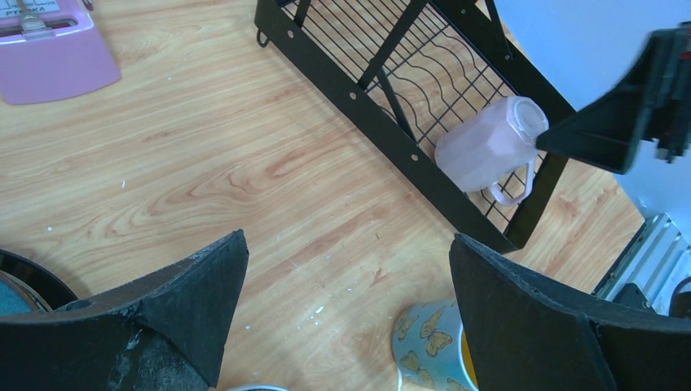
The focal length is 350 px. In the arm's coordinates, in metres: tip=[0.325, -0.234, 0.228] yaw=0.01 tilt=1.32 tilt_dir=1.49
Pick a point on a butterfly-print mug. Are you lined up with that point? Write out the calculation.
Butterfly-print mug: pixel (428, 338)
Where the gripper would land if it went straight down: (270, 301)
Error right in the picture ≈ 0.129 m
Error up in the picture ≈ -0.032 m
Picture right, in the arm's axes = (cos(yaw), sin(yaw)) = (cos(0.01), sin(0.01)) = (1.000, 0.010)
Picture up, in the arm's axes = (-sin(yaw), cos(yaw)) = (-0.010, 1.000)
Move = error right × picture right + error up × picture up = 0.129 × (1.000, 0.010) + (-0.032) × (-0.010, 1.000) = (0.129, -0.031) m
Target = tip + move = (0.325, -0.234) + (0.129, -0.031) = (0.454, -0.265) m
Length of the move = √(0.129² + (-0.031)²) = 0.133 m
Lined up (within 0.02 m)? 0.133 ≥ 0.02, so no
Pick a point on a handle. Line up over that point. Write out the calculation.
Handle: pixel (504, 199)
Where the gripper would land if it went straight down: (270, 301)
Error right in the picture ≈ 0.278 m
Error up in the picture ≈ 0.135 m
Picture right, in the arm's axes = (cos(yaw), sin(yaw)) = (cos(0.01), sin(0.01)) = (1.000, 0.010)
Picture up, in the arm's axes = (-sin(yaw), cos(yaw)) = (-0.010, 1.000)
Move = error right × picture right + error up × picture up = 0.278 × (1.000, 0.010) + 0.135 × (-0.010, 1.000) = (0.277, 0.138) m
Target = tip + move = (0.325, -0.234) + (0.277, 0.138) = (0.602, -0.096) m
Length of the move = √(0.277² + 0.138²) = 0.309 m
Lined up already (within 0.02 m)? 0.309 ≥ 0.02, so no
